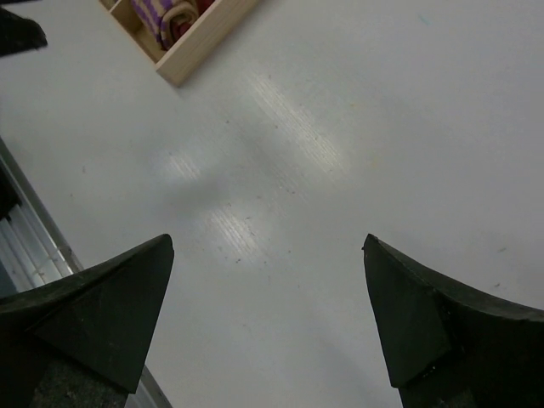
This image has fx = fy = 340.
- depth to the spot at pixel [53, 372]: 7.3 centimeters.
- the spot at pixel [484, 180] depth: 33.7 centimeters.
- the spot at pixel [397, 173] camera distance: 35.9 centimeters.
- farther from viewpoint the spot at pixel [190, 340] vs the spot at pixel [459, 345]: The spot at pixel [190, 340].
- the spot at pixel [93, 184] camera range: 46.0 centimeters.
